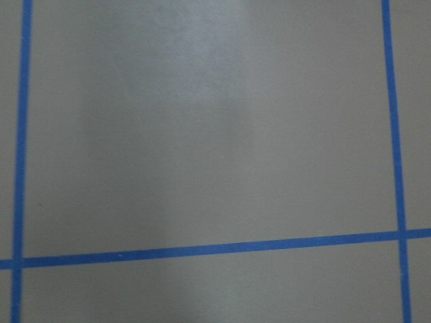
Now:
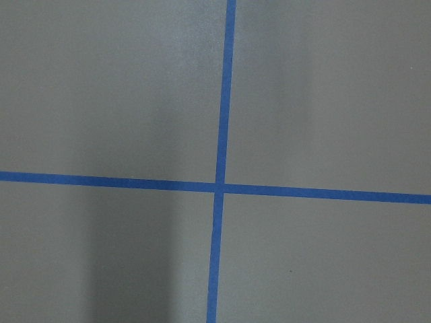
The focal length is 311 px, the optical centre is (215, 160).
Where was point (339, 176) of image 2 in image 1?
out of view
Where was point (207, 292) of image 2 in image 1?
out of view
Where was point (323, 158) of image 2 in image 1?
out of view
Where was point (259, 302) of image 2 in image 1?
out of view
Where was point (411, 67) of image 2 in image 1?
out of view
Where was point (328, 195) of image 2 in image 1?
out of view
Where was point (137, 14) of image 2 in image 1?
[262, 54]
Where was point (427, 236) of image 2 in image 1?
out of view
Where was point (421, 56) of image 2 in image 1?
out of view
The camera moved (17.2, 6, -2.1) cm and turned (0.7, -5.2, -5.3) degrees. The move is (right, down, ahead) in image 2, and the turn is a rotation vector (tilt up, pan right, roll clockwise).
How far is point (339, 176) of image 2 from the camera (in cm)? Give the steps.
Match in image 1: out of view, so can't triangulate
Estimated depth ≈ 33.5 cm
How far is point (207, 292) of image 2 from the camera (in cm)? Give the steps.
Match in image 1: out of view, so can't triangulate
Estimated depth ≈ 32.9 cm
